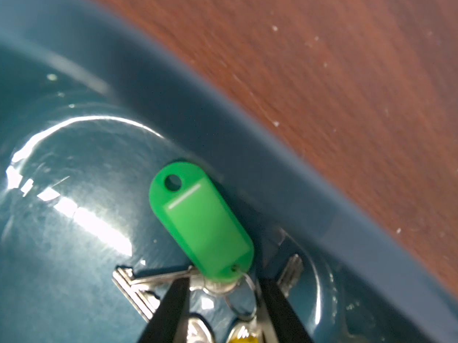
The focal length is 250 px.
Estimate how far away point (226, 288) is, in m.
0.103
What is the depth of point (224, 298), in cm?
10.4
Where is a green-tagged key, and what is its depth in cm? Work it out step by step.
Location: (187, 204)
Edges: (162, 168), (240, 277)
Apparent size = √((240 − 162)² + (277 − 168)²) = 134 px
Physical size ≈ 5.1 cm
Depth = focal length × physical size ÷ apparent size = 250 × 5.1 ÷ 134 = 9.5 cm
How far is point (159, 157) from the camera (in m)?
0.091
